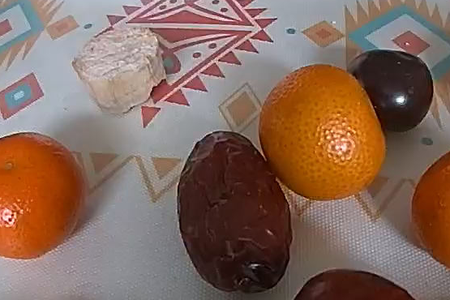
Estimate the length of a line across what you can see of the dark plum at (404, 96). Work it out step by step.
Real span ≈ 2.6 cm
Edges: (377, 49), (420, 123)
Apparent span = √((420 − 377)² + (123 − 49)²) = 86 px
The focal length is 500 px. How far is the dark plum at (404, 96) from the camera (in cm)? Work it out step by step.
Distance from the camera = focal length × real span / apparent span = 500 × 2.6 / 86 = 15.1 cm
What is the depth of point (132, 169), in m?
0.148
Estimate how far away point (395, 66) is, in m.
0.143
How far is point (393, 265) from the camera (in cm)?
12.9
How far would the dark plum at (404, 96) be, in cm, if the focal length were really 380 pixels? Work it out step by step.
Distance from the camera = focal length × real span / apparent span = 380 × 2.6 / 86 = 11.5 cm
